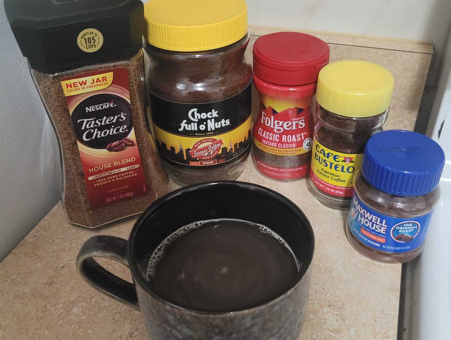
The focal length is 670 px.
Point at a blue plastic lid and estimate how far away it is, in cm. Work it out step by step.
Position in the image: (402, 163)
Edge pixels: (364, 157), (442, 168)
Size in the image = sqrt((442 - 364)**2 + (168 - 157)**2) = 79 px
Actual size ~ 5.9 cm
Depth = focal length * actual size / size in the image = 670 * 5.9 / 79 = 50.0 cm
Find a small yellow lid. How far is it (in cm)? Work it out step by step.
Position in the image: (355, 88)
Edge pixels: (318, 86), (393, 89)
Size in the image = sqrt((393 - 318)**2 + (89 - 86)**2) = 75 px
Actual size ~ 5.8 cm
Depth = focal length * actual size / size in the image = 670 * 5.8 / 75 = 51.8 cm
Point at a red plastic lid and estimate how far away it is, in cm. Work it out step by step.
Position in the image: (289, 58)
Edge pixels: (254, 59), (328, 57)
Size in the image = sqrt((328 - 254)**2 + (59 - 57)**2) = 74 px
Actual size ~ 6.2 cm
Depth = focal length * actual size / size in the image = 670 * 6.2 / 74 = 56.1 cm
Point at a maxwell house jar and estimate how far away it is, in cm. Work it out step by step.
Position in the image: (394, 196)
Edge pixels: (378, 260), (411, 131)
Size in the image = sqrt((411 - 378)**2 + (260 - 131)**2) = 133 px
Actual size ~ 10.1 cm
Depth = focal length * actual size / size in the image = 670 * 10.1 / 133 = 50.9 cm
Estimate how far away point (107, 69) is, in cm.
51.3
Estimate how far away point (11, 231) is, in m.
0.570
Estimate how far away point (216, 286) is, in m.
0.467
